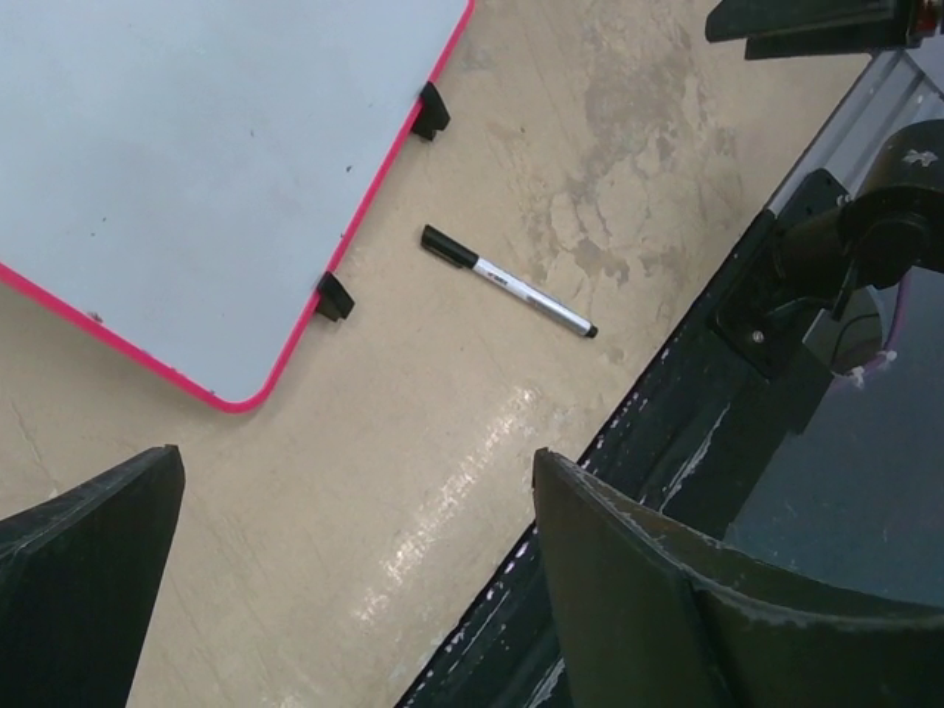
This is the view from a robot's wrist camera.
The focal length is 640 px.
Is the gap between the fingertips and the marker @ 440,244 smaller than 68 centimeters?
yep
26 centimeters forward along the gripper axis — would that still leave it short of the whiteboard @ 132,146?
nope
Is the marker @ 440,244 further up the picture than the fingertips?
yep
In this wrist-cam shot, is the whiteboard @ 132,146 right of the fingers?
nope
